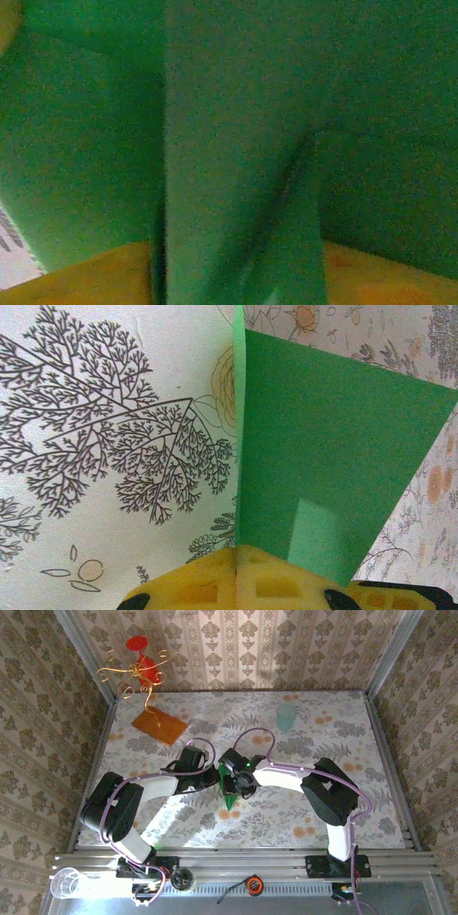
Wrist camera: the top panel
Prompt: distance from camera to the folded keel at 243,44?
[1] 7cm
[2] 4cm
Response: 1

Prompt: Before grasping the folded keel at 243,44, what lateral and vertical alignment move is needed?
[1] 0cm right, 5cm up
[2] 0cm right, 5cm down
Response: 1

